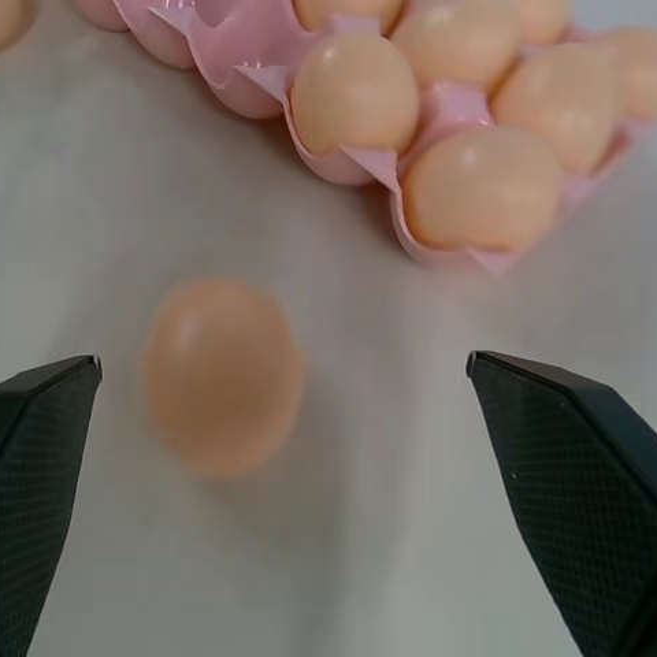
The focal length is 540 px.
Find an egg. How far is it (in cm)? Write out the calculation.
Location: (355, 96)
Edge pixels: (290, 95), (416, 89)
Size in the image = √((416 − 290)² + (95 − 89)²) = 126 px
Physical size ≈ 3.8 cm
Distance from the camera = focal length × physical size / size in the image = 540 × 3.8 / 126 = 16.3 cm
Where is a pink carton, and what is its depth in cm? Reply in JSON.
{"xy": [248, 47], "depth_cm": 18.2}
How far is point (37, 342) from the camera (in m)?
0.161
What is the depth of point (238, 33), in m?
0.182
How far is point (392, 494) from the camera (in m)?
0.142
